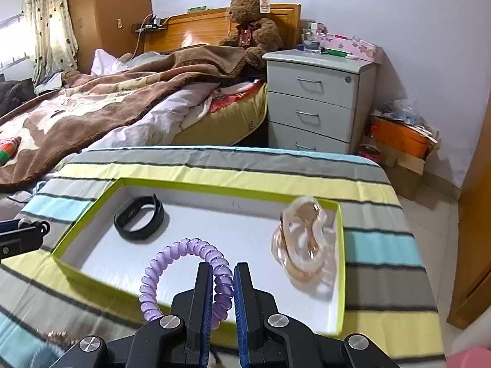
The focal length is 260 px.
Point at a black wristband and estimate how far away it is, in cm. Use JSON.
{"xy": [134, 207], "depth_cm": 30.6}
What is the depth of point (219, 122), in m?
0.940
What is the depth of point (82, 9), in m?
1.568
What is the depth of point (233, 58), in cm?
107.1
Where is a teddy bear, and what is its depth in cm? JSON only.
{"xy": [256, 34], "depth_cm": 97.4}
